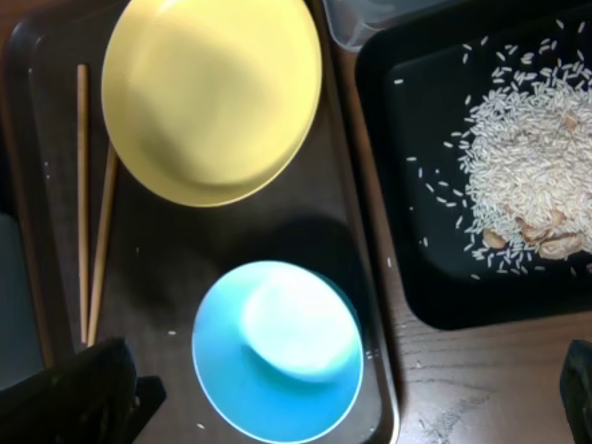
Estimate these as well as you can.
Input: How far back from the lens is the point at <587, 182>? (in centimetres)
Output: roughly 25 cm
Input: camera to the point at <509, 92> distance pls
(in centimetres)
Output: roughly 26 cm
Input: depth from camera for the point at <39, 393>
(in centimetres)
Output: roughly 7 cm
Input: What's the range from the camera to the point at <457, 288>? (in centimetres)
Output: roughly 28 cm
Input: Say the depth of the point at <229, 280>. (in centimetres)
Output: roughly 30 cm
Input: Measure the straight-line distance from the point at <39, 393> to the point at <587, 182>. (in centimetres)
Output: roughly 29 cm
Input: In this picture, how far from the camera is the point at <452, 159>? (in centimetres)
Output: roughly 28 cm
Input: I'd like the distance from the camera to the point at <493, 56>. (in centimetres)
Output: roughly 27 cm
